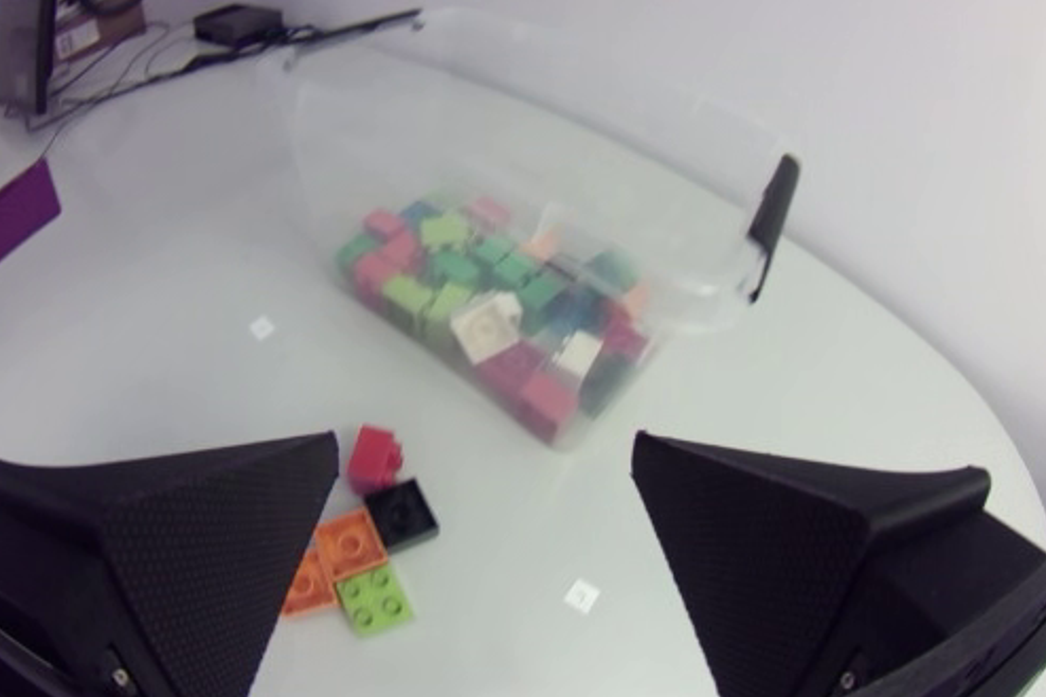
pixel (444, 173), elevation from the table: 17.2 centimeters
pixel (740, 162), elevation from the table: 15.3 centimeters
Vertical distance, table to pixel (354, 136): 16.8 centimeters
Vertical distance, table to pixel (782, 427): 0.0 centimeters
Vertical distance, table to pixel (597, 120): 13.4 centimeters
